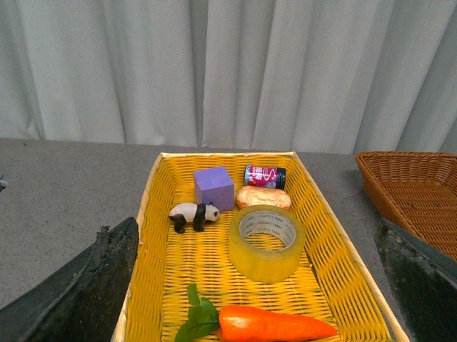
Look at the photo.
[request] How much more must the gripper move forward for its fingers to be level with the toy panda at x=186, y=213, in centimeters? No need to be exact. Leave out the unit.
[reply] 28
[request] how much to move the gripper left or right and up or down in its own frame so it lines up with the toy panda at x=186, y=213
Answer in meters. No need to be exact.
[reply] 0.08 to the left and 0.21 down
